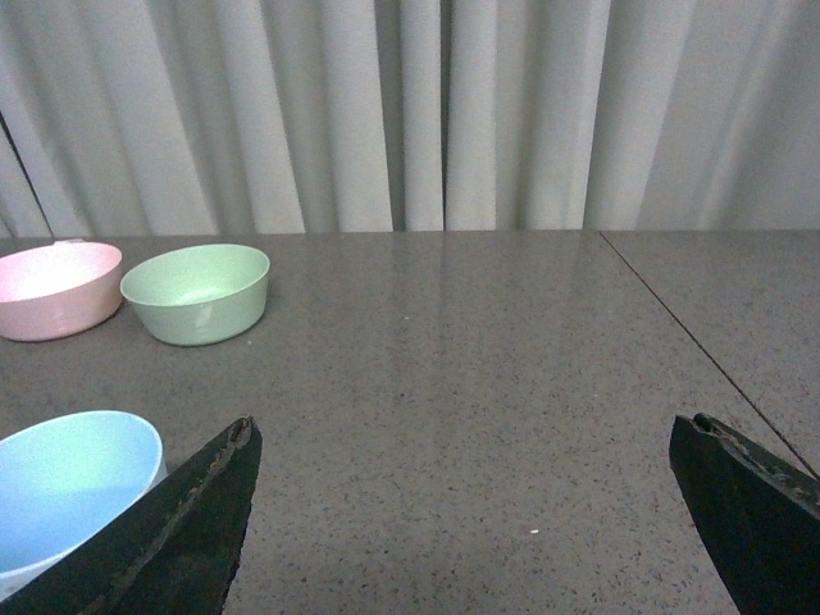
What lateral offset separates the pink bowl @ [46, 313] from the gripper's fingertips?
29.5 centimeters to the left
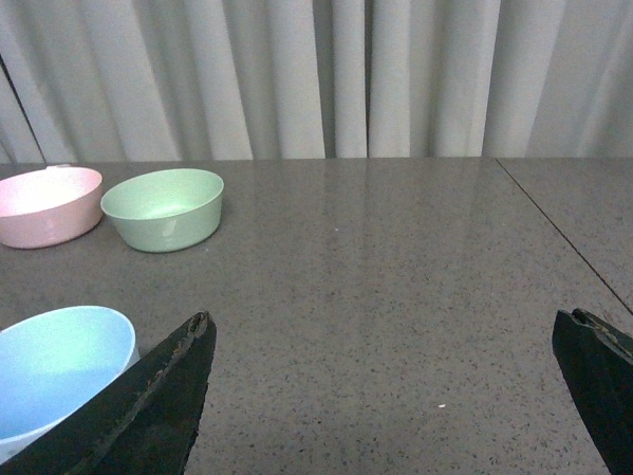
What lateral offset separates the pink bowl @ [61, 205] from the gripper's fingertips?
27.6 centimeters to the left
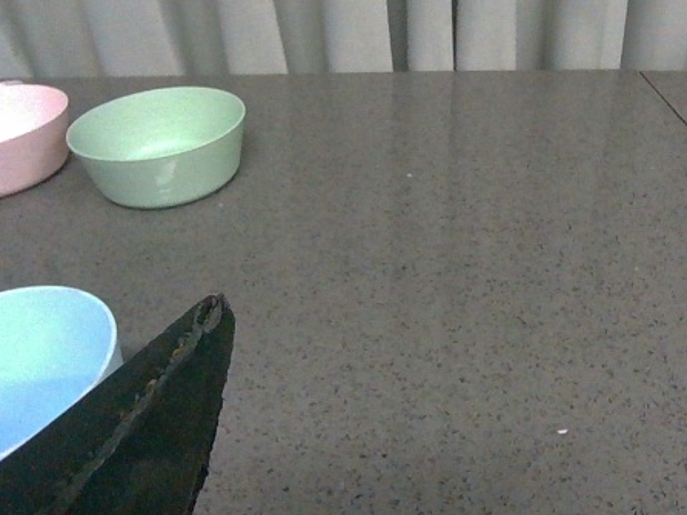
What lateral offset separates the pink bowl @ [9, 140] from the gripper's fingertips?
27.6 centimeters to the left
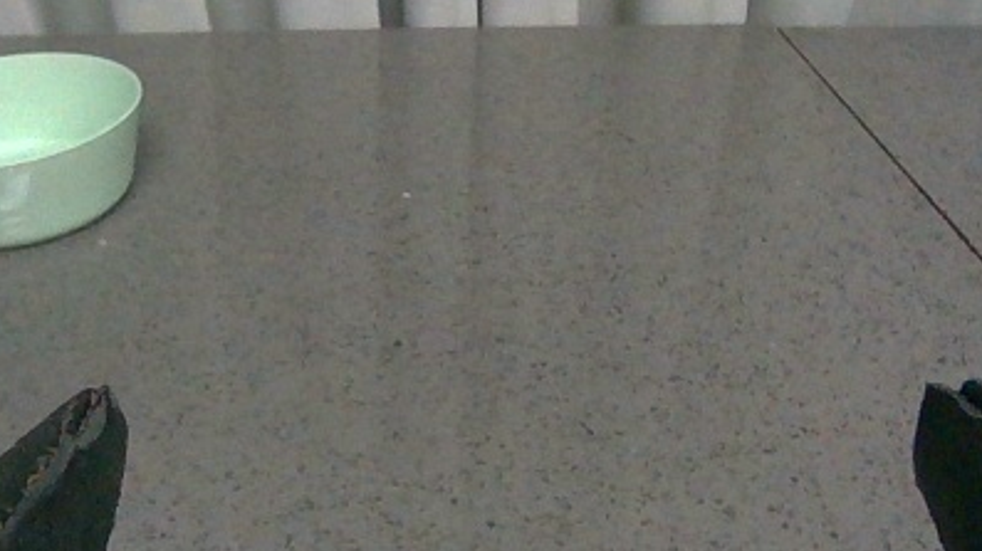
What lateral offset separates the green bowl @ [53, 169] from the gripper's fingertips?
15.2 centimeters to the left
